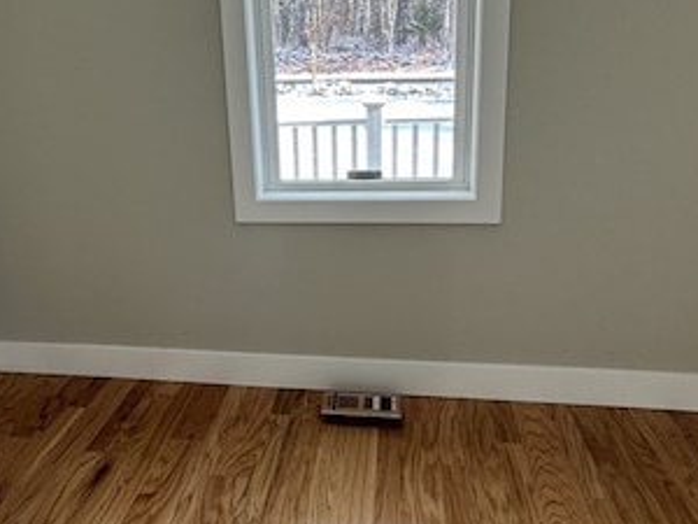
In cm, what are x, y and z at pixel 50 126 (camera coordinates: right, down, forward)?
(-104, -47, 188)

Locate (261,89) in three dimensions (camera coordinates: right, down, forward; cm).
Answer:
(-30, -58, 188)

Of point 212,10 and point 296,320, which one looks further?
point 296,320

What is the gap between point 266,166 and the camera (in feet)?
6.46

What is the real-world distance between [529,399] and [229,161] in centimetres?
128

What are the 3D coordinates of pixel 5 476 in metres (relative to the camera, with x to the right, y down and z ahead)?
(-1.01, 0.62, 1.69)

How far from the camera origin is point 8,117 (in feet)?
6.16

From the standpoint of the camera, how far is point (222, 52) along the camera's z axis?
178cm

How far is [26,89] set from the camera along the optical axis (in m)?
1.84

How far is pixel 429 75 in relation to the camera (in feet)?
6.21

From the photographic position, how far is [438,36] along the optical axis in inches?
72.6

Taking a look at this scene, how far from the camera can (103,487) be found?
5.47ft

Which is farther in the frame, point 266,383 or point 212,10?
point 266,383

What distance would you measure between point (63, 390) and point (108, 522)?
0.72 m

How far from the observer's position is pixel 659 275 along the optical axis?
1966 mm

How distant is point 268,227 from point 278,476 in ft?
2.52

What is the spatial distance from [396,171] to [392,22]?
0.49 m

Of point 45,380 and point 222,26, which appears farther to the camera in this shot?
point 45,380

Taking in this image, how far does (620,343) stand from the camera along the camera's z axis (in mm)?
2053

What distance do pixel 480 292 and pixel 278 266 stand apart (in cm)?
67

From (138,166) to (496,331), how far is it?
1.33m
